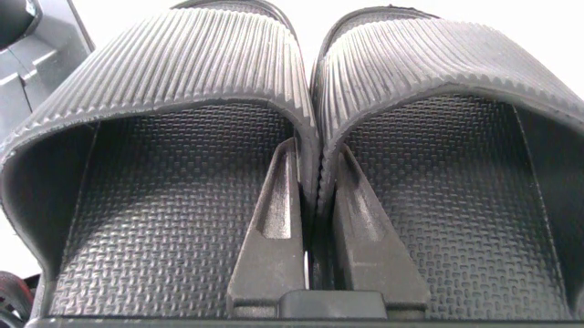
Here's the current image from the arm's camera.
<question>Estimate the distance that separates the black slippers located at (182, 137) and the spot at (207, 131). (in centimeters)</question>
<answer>approx. 1.2 cm</answer>
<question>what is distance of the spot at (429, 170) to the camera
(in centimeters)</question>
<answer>approx. 13.6 cm</answer>
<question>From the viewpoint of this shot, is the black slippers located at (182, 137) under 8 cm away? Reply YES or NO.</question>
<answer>NO</answer>
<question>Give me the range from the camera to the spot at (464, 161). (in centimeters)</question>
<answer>approx. 14.1 cm</answer>
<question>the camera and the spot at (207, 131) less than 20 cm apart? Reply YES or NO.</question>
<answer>YES</answer>
